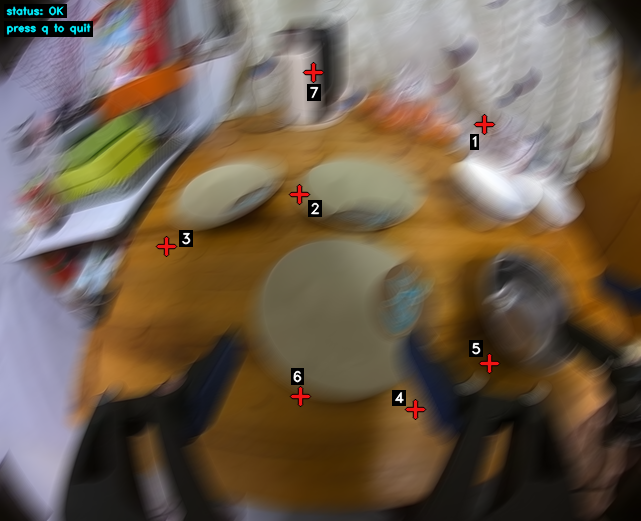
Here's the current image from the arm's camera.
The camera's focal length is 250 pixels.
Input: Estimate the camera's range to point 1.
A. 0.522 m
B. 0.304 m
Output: B
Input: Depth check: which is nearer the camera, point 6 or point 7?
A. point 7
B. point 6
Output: B
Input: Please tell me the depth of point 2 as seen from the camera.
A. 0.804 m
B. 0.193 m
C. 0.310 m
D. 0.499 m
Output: C
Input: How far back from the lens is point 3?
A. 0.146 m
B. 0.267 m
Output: B
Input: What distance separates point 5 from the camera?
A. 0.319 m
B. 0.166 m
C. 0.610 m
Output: B
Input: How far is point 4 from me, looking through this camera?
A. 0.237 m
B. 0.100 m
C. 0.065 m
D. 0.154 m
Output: D
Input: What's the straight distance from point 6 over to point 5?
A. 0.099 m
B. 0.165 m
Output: B
